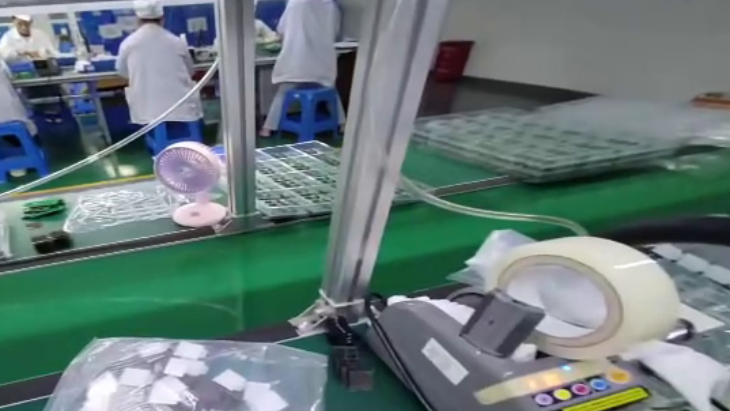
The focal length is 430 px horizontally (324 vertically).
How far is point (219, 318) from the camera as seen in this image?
93.4cm

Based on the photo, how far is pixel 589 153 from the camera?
1296 mm

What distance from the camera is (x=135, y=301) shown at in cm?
83.3

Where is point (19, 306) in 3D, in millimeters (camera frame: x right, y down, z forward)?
(-703, 255, 709)

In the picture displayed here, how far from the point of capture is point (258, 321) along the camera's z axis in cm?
97.0

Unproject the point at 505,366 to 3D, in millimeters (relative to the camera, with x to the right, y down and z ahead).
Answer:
(113, 173, 371)

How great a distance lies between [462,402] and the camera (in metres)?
0.39

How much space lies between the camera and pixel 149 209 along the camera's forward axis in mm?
854

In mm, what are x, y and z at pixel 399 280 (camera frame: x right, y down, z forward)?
(73, 211, 959)

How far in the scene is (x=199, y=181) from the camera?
2.414ft

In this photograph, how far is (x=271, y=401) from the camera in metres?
0.40

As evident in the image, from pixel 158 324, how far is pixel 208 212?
1.335ft

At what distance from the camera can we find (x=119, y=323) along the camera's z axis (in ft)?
2.81
